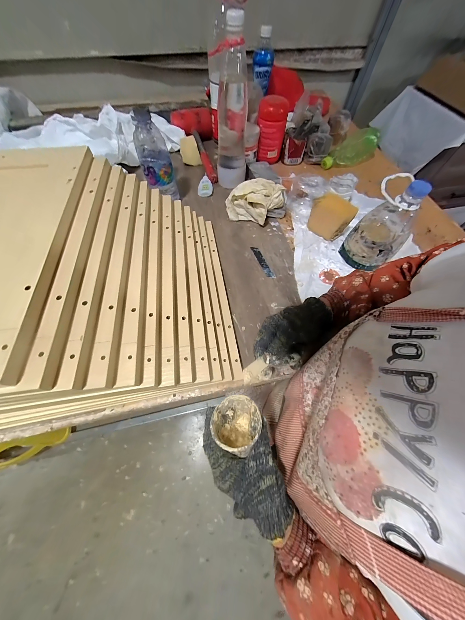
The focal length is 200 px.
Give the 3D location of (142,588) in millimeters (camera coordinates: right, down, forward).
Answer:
(-348, 1073, 774)

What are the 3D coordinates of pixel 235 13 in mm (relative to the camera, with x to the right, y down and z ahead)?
(6, -496, 336)

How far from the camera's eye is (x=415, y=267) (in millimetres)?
284

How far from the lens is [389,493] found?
143mm

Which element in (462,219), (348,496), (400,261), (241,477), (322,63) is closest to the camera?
(348,496)

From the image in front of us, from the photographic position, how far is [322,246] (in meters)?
0.48

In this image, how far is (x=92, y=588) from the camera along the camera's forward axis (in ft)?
2.51

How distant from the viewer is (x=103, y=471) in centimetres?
93.7

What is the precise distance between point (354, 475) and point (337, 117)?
35.33 inches

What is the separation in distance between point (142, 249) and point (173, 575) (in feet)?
4.11

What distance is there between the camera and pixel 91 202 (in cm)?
29.9

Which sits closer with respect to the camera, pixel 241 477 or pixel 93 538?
pixel 241 477

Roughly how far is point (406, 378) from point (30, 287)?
0.37 meters

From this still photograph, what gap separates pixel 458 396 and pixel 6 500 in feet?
5.17

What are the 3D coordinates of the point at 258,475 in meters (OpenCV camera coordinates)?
(0.031, 0.198, 0.240)

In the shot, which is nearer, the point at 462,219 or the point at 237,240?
the point at 237,240

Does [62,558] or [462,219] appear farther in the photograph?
[462,219]

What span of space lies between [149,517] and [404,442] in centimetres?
117.5

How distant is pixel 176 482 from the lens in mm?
927

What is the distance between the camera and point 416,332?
7.07 inches

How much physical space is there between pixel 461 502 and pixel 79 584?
4.394 feet

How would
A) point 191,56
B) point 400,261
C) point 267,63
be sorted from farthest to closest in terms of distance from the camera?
point 191,56
point 267,63
point 400,261

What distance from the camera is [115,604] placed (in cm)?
75.4
